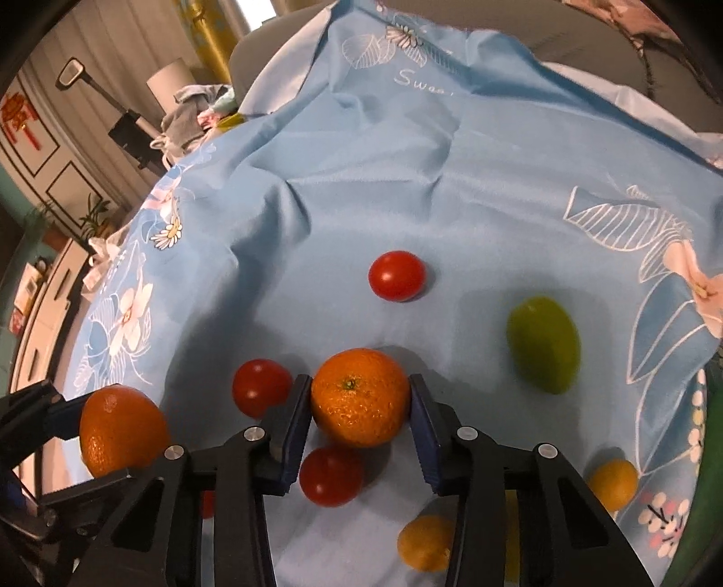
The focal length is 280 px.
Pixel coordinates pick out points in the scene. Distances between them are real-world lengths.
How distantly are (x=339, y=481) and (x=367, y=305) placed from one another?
0.302ft

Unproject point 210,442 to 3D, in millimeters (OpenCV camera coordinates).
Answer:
(-88, 77, 133)

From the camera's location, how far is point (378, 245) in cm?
17.0

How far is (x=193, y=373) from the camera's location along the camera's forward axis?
135 millimetres

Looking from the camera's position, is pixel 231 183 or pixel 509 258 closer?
pixel 509 258

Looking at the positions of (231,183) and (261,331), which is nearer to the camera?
(261,331)

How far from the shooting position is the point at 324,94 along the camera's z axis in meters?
0.305

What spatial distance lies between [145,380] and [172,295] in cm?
7.6

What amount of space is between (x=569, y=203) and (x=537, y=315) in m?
0.083

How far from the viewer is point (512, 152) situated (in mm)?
177

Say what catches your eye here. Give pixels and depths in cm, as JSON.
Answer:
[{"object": "green oval fruit", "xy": [543, 344], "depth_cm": 9.5}]

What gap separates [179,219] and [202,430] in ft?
0.761

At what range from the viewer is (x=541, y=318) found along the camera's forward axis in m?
0.098

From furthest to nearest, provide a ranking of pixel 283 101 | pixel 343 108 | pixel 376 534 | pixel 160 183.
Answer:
pixel 283 101 > pixel 160 183 > pixel 343 108 > pixel 376 534

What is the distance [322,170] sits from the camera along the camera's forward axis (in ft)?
0.617

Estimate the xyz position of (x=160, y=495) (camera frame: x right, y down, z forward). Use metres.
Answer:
(-0.055, 0.051, 0.049)

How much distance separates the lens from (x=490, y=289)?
0.452ft

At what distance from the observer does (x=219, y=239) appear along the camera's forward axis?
171 mm
